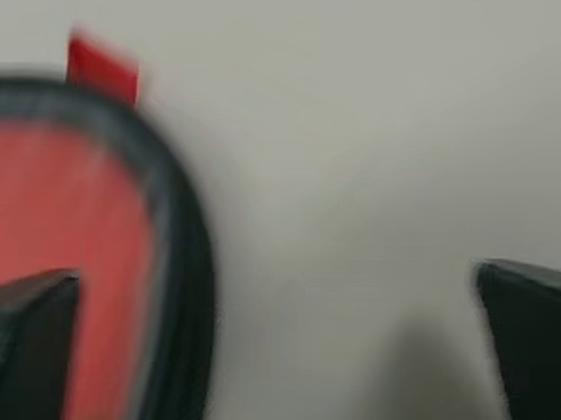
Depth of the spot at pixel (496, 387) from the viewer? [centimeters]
It's roughly 11.1 cm from the lens.
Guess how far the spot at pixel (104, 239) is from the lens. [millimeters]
The spot at pixel (104, 239) sits about 142 mm away.
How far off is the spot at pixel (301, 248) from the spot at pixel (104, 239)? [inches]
They're about 1.5 in apart.
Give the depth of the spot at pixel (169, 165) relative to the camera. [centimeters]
Approximately 15.9 cm.
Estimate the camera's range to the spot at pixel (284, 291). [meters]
Approximately 0.139 m.
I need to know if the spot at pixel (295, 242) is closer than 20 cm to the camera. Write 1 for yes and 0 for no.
1
